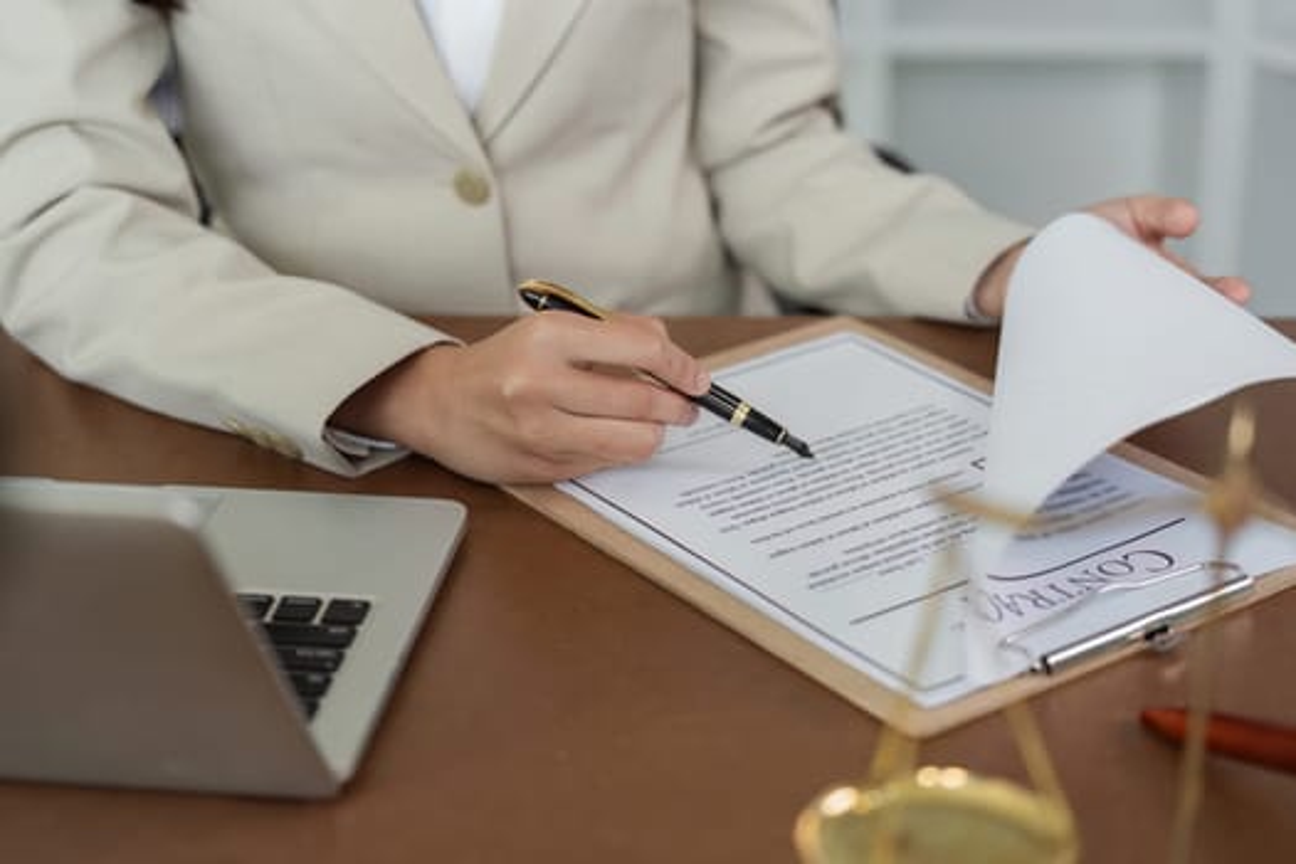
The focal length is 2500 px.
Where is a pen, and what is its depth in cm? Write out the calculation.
Pixel: (707, 401)
Edges: (524, 282), (813, 455)
Size in the image = sqrt((813 - 524)^2 + (455 - 282)^2) = 337 px
Actual size ≈ 13.4 cm
Depth = focal length * actual size / size in the image = 2500 * 13.4 / 337 = 99.4 cm
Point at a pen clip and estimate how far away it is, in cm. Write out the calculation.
Pixel: (559, 299)
Edges: (519, 287), (606, 314)
Size in the image = sqrt((606 - 519)^2 + (314 - 287)^2) = 91 px
Actual size ≈ 3.7 cm
Depth = focal length * actual size / size in the image = 2500 * 3.7 / 91 = 101.6 cm
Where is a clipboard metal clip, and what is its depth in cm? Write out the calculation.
Pixel: (1129, 628)
Edges: (1001, 648), (1250, 576)
Size in the image = sqrt((1250 - 1001)^2 + (648 - 576)^2) = 259 px
Actual size ≈ 9.0 cm
Depth = focal length * actual size / size in the image = 2500 * 9.0 / 259 = 86.9 cm
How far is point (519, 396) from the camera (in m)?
0.966
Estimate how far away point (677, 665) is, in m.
0.866
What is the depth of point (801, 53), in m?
1.317
